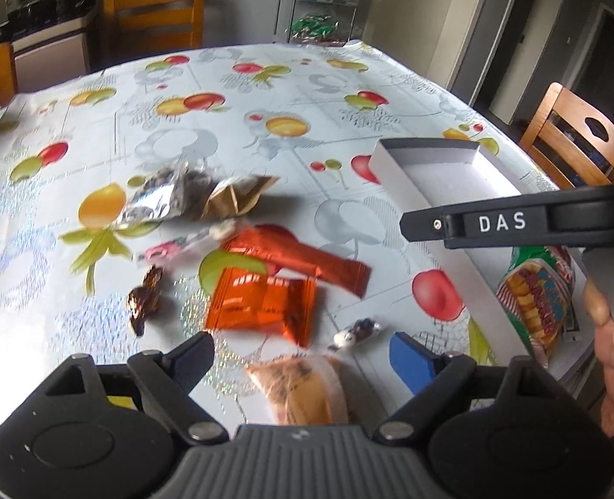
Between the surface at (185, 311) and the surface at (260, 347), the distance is 62 mm.
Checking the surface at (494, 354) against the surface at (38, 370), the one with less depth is the surface at (38, 370).
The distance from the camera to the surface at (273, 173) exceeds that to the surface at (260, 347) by 120 mm.
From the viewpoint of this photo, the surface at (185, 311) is 220 mm away.
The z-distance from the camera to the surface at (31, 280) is 204 mm.
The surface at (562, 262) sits 194 mm from the camera.
